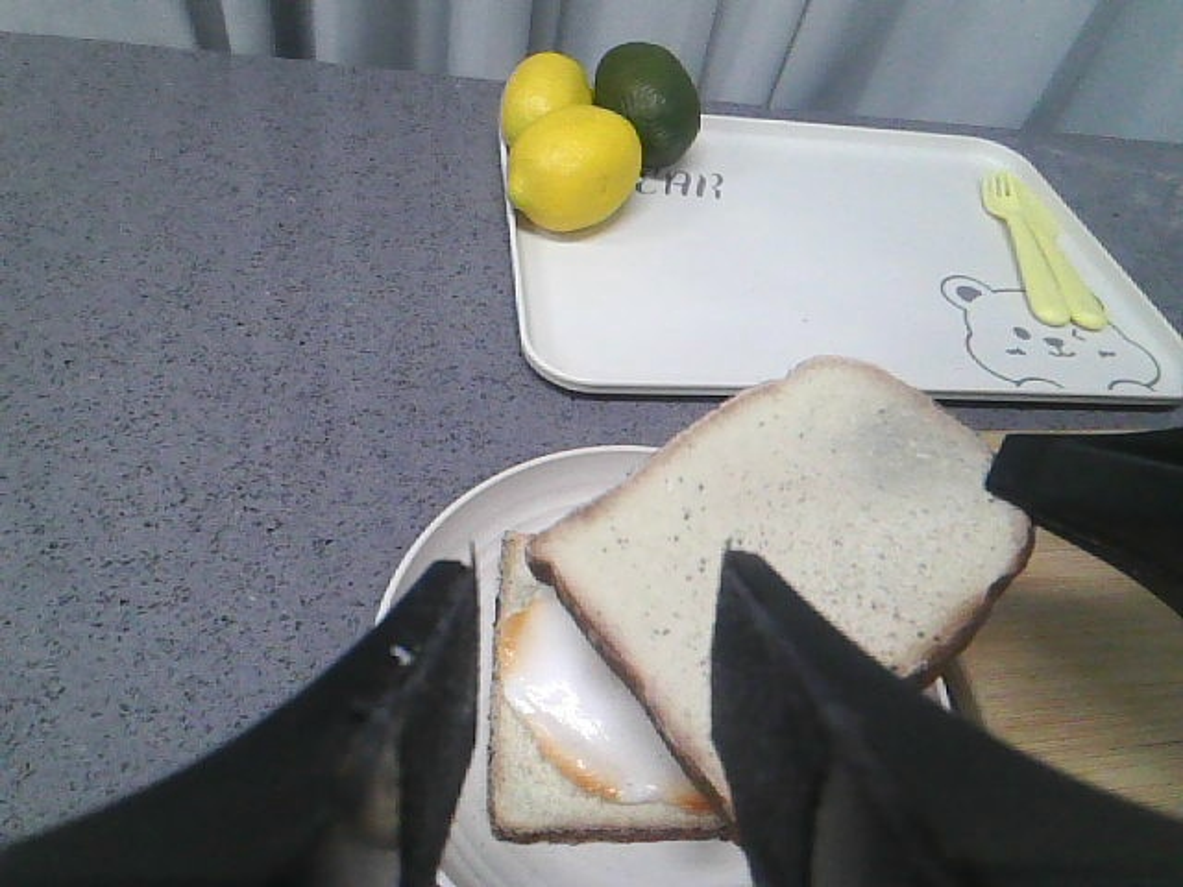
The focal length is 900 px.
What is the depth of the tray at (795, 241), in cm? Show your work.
Physical span ≈ 37.4 cm
Edge pixels: (512, 252), (1116, 262)
Span in pixels = √((1116 - 512)² + (262 - 252)²) = 604 px
Depth = focal length · physical span / span in pixels = 900 · 37.4 / 604 = 55.7 cm
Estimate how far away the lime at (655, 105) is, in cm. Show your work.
Physical span ≈ 7.5 cm
Edge pixels: (611, 48), (687, 146)
Span in pixels = √((687 - 611)² + (146 - 48)²) = 124 px
Depth = focal length · physical span / span in pixels = 900 · 7.5 / 124 = 54.4 cm
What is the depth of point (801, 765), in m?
0.082
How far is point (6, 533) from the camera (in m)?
0.334
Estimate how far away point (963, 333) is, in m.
0.505
